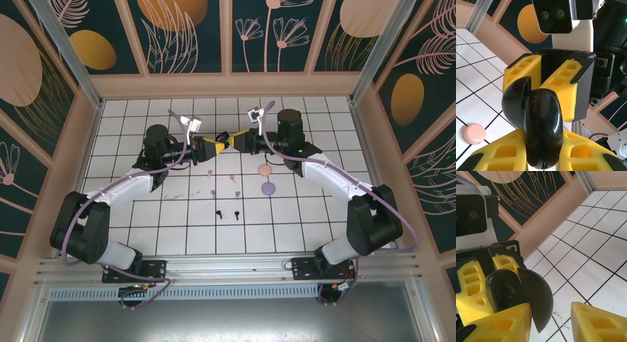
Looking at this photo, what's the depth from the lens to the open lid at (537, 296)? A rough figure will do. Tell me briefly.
0.10 m or so.
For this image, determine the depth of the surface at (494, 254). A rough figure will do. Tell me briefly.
Depth: 0.15 m.
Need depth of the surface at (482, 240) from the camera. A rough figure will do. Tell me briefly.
Its depth is about 0.16 m.
